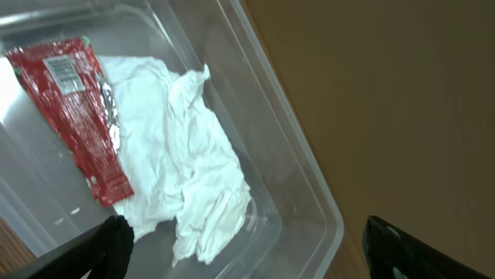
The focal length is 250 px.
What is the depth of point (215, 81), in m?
0.265
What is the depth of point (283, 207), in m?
0.295
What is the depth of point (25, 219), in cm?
18.4
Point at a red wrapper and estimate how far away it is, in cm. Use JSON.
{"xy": [57, 69], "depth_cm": 19.6}
